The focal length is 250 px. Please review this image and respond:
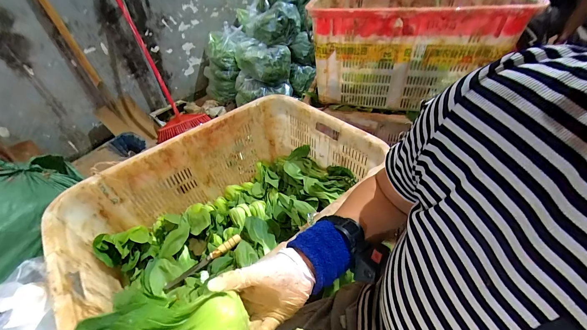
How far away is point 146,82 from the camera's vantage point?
147.5cm

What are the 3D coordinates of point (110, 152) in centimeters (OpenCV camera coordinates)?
(-90.1, -6.0, 123.3)

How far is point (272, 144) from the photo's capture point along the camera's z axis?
90.3 centimetres

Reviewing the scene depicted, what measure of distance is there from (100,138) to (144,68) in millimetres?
467

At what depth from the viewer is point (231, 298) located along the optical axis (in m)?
0.277

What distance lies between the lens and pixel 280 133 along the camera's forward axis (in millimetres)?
889

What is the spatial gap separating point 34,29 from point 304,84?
4.198 ft

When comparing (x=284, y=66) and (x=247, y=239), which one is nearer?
(x=247, y=239)

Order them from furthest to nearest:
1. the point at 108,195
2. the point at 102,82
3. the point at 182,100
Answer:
the point at 182,100
the point at 102,82
the point at 108,195

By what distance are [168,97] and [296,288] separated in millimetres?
1511

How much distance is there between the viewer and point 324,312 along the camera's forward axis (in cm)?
44.3

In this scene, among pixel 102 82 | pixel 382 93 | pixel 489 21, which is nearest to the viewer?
pixel 489 21

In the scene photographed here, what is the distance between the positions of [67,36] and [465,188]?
5.447 ft

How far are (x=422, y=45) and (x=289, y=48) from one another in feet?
2.858

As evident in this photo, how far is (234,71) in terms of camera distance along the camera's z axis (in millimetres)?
1552

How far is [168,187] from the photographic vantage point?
0.731 meters

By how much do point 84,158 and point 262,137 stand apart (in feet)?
3.218

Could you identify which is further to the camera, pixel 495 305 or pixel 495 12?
pixel 495 12

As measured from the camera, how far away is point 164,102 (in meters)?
1.598

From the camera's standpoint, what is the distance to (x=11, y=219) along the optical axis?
61.8 centimetres

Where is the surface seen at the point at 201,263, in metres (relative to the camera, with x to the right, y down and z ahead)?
(-0.227, 0.243, 0.622)

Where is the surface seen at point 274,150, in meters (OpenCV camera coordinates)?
(-0.069, -0.053, 0.919)

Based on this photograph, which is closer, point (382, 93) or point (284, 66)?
point (382, 93)
